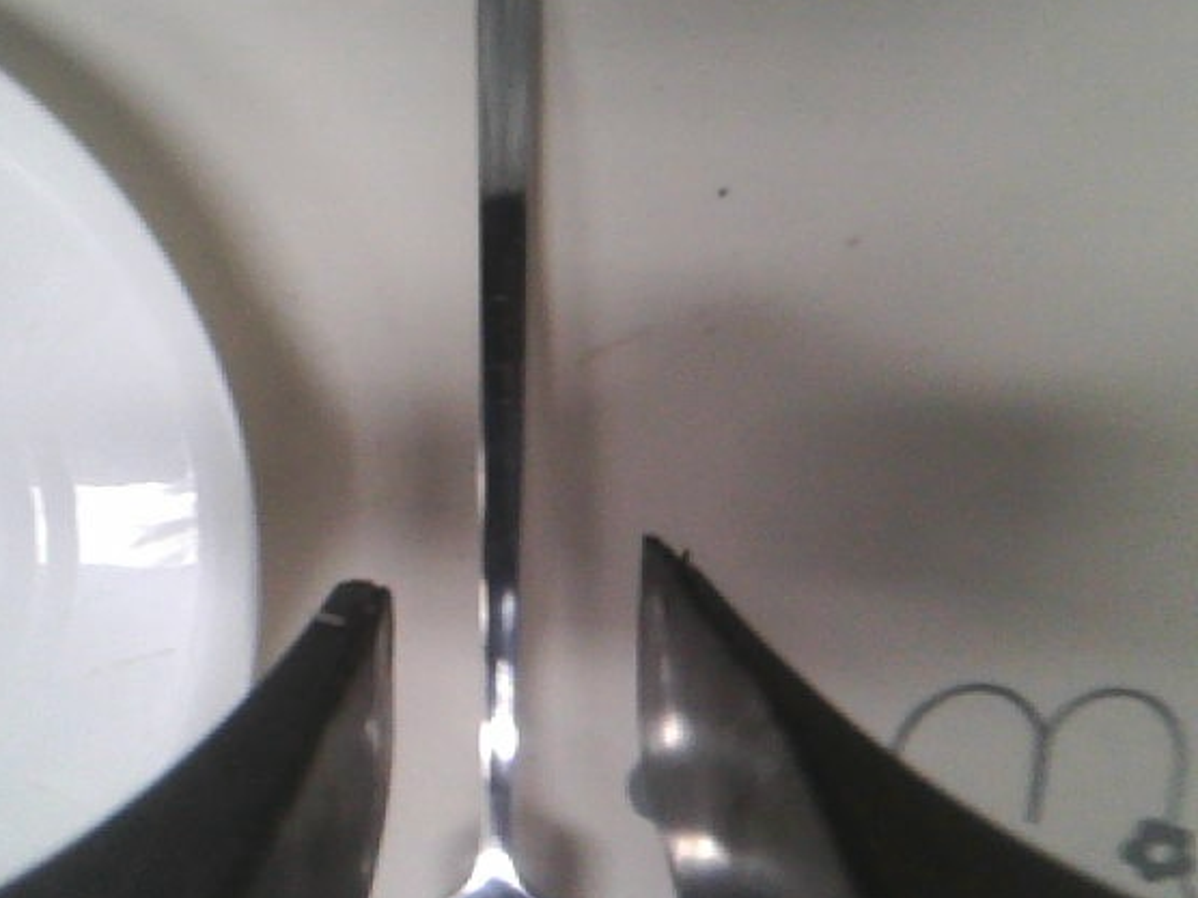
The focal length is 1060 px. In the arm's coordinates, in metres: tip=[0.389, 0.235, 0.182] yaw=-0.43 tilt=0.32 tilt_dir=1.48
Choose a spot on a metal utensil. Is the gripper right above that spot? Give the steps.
Metal utensil: at (505, 7)
Going straight down, the gripper lands at: (563, 541)
Offset right in the picture ≈ -0.008 m
Offset up in the picture ≈ 0.084 m
Picture right, in the arm's axes = (cos(yaw), sin(yaw)) = (cos(-0.43), sin(-0.43)) = (0.909, -0.417)
Picture up, in the arm's axes = (-sin(yaw), cos(yaw)) = (0.417, 0.909)
Move = offset right × picture right + offset up × picture up = -0.008 × (0.909, -0.417) + 0.084 × (0.417, 0.909) = (0.028, 0.080) m
New position = tip + move = (0.389, 0.235) + (0.028, 0.080) = (0.417, 0.315) m
Distance to move = √(0.028² + 0.080²) = 0.085 m
Lined up (within 0.02 m)? 0.085 ≥ 0.02, so no
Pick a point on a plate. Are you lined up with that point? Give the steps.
Plate: at (37, 528)
Going straight down, the gripper lands at: (563, 541)
Offset right in the picture ≈ -0.085 m
Offset up in the picture ≈ 0.004 m
Picture right, in the arm's axes = (cos(yaw), sin(yaw)) = (cos(-0.43), sin(-0.43)) = (0.909, -0.417)
Picture up, in the arm's axes = (-sin(yaw), cos(yaw)) = (0.417, 0.909)
Move = offset right × picture right + offset up × picture up = -0.085 × (0.909, -0.417) + 0.004 × (0.417, 0.909) = (-0.076, 0.039) m
New position = tip + move = (0.389, 0.235) + (-0.076, 0.039) = (0.313, 0.274) m
Distance to move = √((-0.076)² + 0.039²) = 0.085 m
Lined up (within 0.02 m)? 0.085 ≥ 0.02, so no
